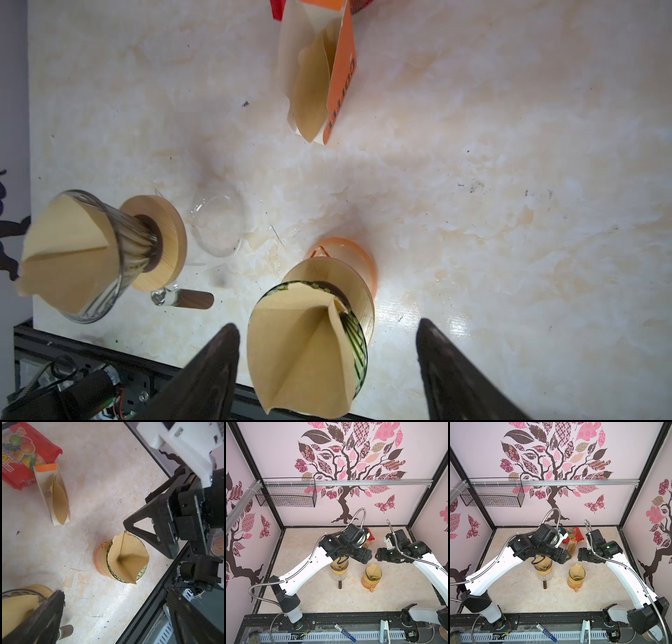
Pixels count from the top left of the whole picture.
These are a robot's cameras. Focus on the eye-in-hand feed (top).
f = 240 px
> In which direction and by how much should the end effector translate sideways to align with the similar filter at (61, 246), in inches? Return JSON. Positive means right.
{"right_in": -10}
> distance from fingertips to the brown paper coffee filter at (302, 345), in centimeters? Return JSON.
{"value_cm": 15}
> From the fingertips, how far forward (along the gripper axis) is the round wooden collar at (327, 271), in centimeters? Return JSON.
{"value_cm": 11}
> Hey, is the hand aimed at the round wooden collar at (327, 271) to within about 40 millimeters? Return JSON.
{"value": false}
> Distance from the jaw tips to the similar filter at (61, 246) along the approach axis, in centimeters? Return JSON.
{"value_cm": 12}
